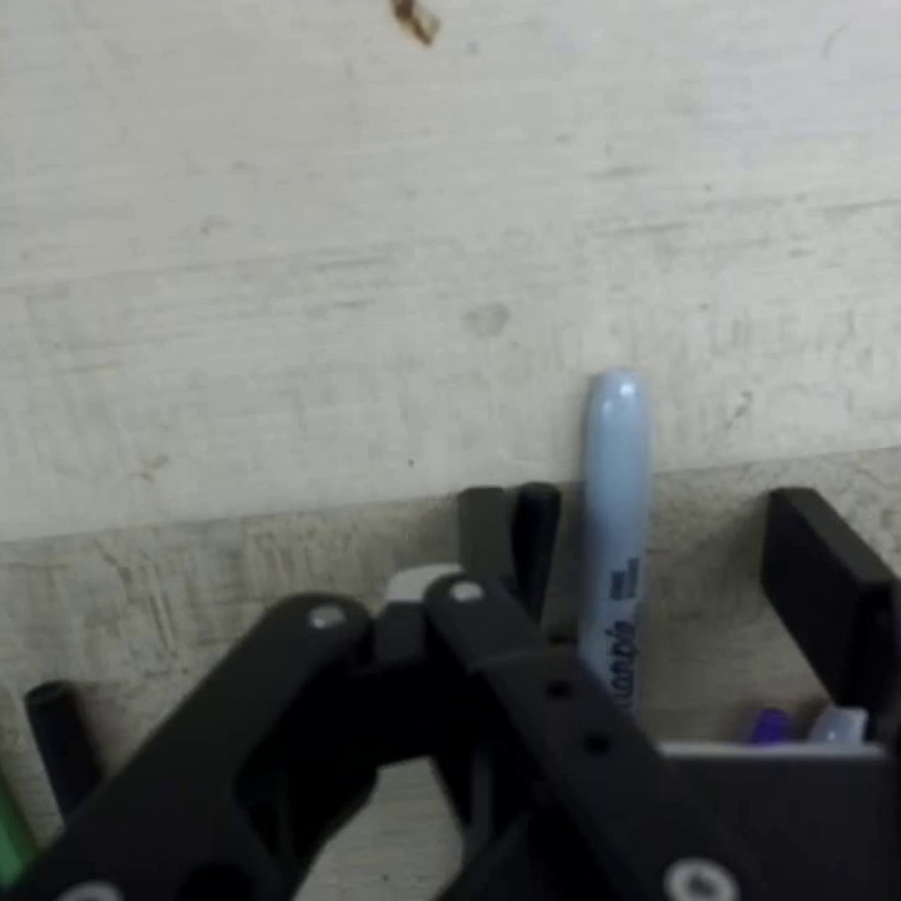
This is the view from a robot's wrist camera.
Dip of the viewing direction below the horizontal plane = 71°
